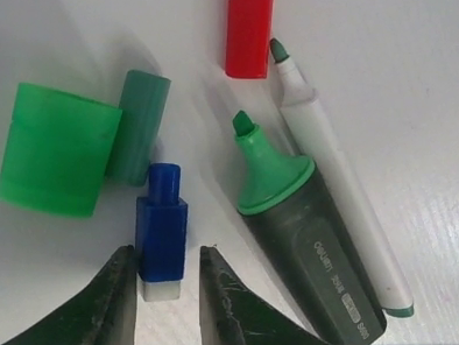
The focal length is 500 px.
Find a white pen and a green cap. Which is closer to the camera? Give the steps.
White pen: at (305, 117), depth ≈ 14.8 cm
Green cap: at (65, 125), depth ≈ 12.4 cm
Comparison: 12.4 < 14.8
Closer to the camera: green cap
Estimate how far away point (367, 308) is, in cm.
17.2
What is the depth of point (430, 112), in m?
0.171
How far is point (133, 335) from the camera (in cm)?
14.6
